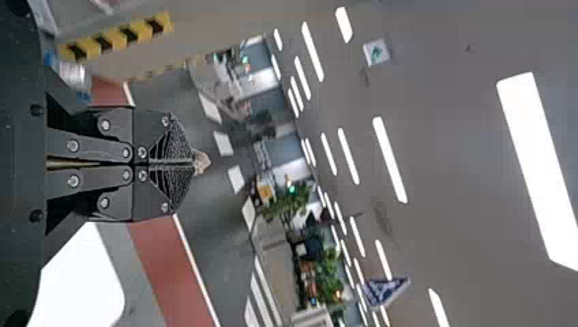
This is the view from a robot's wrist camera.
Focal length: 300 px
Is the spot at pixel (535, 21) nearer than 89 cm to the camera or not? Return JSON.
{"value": false}
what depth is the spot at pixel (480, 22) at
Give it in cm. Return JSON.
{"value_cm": 197.8}
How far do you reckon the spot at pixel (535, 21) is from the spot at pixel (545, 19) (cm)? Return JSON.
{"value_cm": 6.0}
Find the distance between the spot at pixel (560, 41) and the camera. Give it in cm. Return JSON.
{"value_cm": 150.8}
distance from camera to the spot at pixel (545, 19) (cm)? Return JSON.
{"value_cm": 154.8}
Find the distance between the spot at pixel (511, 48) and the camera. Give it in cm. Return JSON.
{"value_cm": 180.3}
